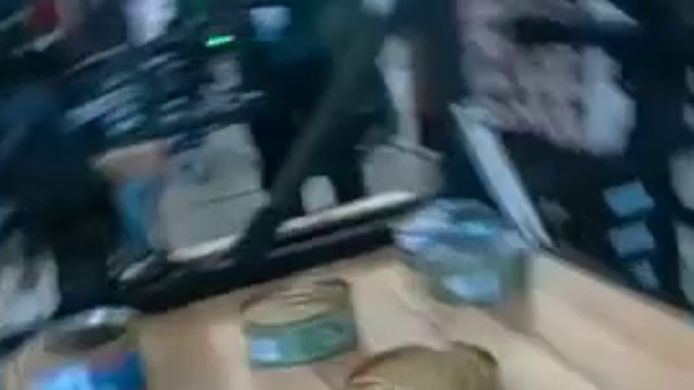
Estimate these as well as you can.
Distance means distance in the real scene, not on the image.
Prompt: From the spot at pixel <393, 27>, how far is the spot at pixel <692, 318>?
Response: 14.2 inches.

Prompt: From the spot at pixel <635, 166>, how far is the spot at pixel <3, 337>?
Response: 54.6 inches.

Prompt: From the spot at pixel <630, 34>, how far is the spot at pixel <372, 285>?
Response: 52.3 inches.

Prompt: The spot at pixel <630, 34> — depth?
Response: 71.1 inches.

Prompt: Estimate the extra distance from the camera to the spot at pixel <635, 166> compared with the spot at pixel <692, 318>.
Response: 48.7 inches.

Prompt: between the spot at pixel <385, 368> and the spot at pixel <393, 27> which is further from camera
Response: The spot at pixel <393, 27>.

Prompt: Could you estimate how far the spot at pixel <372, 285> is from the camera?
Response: 26.9 inches.

